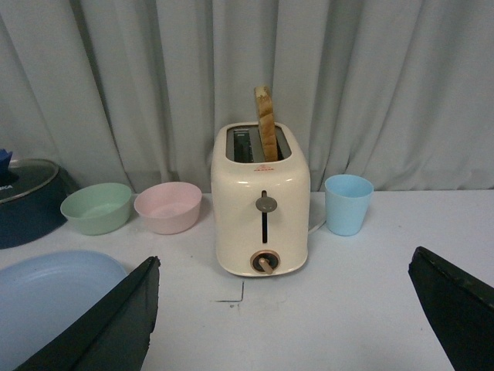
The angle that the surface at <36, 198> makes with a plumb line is 2 degrees.
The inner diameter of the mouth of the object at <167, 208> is 4 inches.
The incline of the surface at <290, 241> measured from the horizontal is 86 degrees.
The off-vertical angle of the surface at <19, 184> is 87 degrees.
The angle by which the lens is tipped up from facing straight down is 61 degrees.
